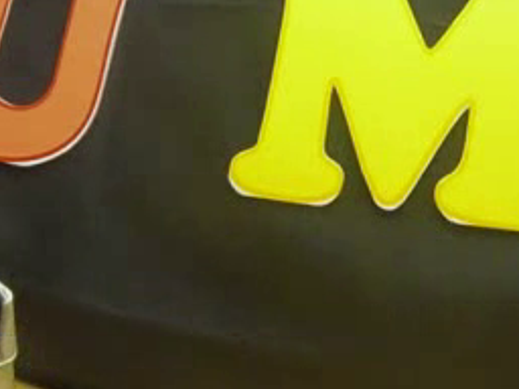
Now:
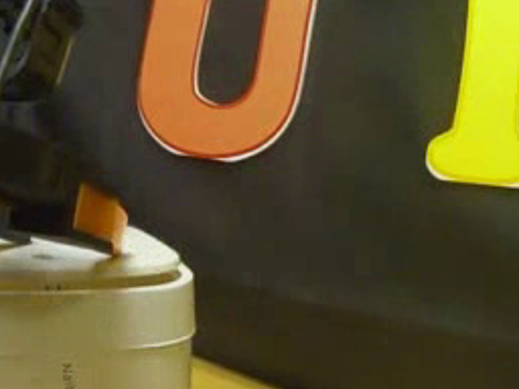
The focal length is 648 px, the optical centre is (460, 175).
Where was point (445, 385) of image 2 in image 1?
out of view
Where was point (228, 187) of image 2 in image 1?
[18, 192]
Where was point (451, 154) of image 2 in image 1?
[253, 170]
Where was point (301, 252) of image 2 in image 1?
[95, 264]
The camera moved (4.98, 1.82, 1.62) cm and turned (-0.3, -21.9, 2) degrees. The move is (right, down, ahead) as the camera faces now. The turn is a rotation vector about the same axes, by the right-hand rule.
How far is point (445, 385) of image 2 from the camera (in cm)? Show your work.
Match in image 1: out of view, so can't triangulate
Depth by eye ~ 70.2 cm
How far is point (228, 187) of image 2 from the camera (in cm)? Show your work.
Match in image 1: (18, 192)
Lens distortion: too large to triangulate
Depth by eye ~ 81.4 cm
